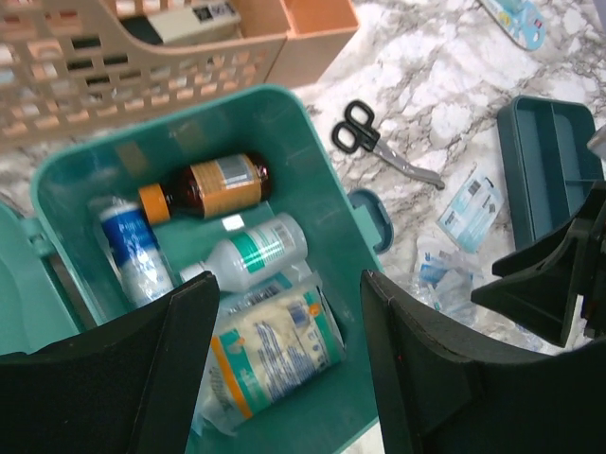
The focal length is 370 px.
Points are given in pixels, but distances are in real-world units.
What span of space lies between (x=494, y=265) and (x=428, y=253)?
6.4 centimetres

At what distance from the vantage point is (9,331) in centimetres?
19.3

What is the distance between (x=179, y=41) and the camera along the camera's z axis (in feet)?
0.94

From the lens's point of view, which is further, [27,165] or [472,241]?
[472,241]

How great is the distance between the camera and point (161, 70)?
0.860 ft

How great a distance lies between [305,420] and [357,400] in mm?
39

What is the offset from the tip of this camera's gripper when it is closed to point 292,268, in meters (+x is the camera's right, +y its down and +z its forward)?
(-0.005, 0.012, 0.160)

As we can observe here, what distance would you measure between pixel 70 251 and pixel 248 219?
0.16 meters

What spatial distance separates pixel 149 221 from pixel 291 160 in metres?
0.12

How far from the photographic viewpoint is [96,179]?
230 mm

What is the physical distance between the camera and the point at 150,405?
8.3 cm

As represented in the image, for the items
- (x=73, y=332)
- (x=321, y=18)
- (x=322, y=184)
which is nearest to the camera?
(x=73, y=332)

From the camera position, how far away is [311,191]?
0.27 m

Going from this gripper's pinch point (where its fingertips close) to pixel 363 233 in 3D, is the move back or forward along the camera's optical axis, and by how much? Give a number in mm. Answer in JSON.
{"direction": "forward", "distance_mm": 86}

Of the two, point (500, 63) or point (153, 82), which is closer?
point (153, 82)

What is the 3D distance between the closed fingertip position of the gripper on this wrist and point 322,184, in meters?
0.11

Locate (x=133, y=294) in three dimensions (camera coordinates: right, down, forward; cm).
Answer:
(-12.6, 4.6, 27.0)

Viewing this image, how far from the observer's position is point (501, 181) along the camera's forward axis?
462mm

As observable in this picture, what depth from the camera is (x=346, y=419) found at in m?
0.23

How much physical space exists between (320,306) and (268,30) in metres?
0.23

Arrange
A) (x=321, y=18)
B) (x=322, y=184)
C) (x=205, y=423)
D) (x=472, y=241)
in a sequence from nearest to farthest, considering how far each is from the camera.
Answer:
(x=322, y=184) < (x=205, y=423) < (x=321, y=18) < (x=472, y=241)

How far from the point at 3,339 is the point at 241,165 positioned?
18.4 centimetres

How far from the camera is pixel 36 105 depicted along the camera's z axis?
24.5 cm

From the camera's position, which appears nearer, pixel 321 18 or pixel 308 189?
pixel 308 189

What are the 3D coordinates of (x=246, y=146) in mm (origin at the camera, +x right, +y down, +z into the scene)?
(-48, -70, 300)

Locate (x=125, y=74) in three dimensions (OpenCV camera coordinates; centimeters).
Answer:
(-12.5, -10.9, 25.4)

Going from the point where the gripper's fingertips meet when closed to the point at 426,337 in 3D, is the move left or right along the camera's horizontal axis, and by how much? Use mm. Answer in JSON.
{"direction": "right", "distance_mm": 33}
